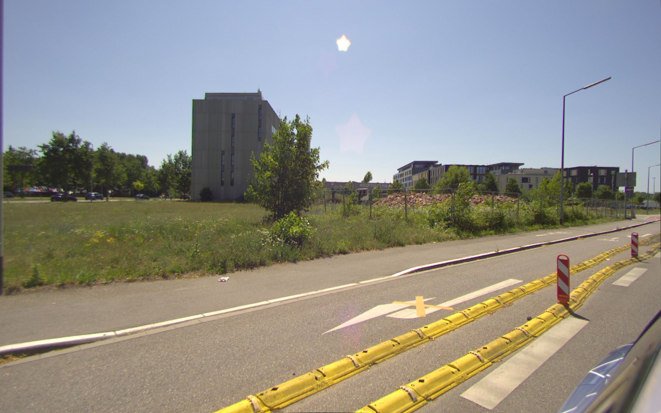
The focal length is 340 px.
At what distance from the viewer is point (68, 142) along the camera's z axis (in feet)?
166

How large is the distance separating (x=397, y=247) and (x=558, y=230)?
13.1m

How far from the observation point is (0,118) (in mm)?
4771

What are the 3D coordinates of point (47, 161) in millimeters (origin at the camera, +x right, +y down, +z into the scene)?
(-41591, -5874, 50991)

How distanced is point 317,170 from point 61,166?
49504mm

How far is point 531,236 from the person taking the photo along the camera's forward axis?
1497 cm

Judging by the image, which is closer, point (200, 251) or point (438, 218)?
point (200, 251)

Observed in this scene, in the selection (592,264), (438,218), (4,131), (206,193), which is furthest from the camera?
(206,193)

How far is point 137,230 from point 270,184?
21.3 ft

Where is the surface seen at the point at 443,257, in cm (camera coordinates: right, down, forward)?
(306, 138, 890)

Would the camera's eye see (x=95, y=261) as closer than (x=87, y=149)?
Yes

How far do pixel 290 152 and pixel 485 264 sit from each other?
11080 mm

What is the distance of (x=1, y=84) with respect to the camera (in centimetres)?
475

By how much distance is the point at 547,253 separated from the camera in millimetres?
10463

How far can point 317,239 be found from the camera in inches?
372

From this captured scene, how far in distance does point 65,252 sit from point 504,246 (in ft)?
39.8

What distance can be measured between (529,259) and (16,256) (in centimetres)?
1173

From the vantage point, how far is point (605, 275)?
703 centimetres

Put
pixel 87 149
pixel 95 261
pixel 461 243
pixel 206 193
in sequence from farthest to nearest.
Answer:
pixel 206 193
pixel 87 149
pixel 461 243
pixel 95 261

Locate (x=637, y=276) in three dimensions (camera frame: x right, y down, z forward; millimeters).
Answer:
(6543, 1493, 7189)

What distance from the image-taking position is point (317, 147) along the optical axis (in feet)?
55.6

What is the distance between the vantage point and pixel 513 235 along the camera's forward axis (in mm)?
15292
